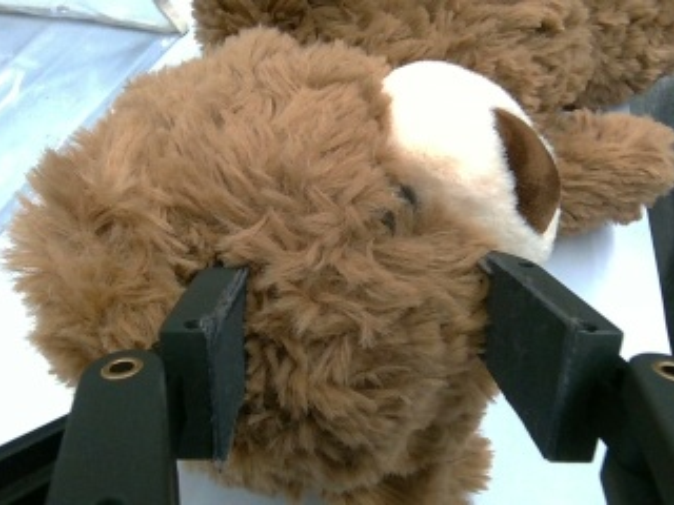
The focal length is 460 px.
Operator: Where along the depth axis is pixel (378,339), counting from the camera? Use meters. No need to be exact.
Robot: Approximately 0.09 m
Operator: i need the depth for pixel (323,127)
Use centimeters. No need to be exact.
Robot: Approximately 9 cm
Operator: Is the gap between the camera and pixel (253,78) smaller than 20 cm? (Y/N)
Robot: Y
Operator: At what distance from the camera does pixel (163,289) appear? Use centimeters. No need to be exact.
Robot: Approximately 9 cm
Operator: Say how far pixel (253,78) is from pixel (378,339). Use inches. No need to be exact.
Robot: Approximately 3 in
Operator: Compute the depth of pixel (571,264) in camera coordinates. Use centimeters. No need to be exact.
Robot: Approximately 20 cm
